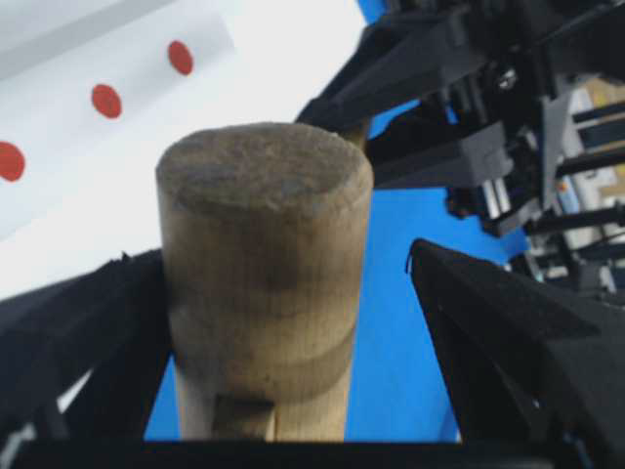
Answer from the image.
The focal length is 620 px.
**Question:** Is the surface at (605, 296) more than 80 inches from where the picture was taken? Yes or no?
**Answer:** No.

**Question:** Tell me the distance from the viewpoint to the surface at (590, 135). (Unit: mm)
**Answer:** 3218 millimeters.

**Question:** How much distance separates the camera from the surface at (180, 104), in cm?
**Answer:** 34.5 centimeters.

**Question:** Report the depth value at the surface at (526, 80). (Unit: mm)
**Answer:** 242 millimeters.

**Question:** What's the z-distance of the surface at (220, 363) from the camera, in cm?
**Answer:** 11.9 centimeters.

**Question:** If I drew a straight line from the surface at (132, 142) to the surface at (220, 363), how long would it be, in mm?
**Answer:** 220 millimeters.

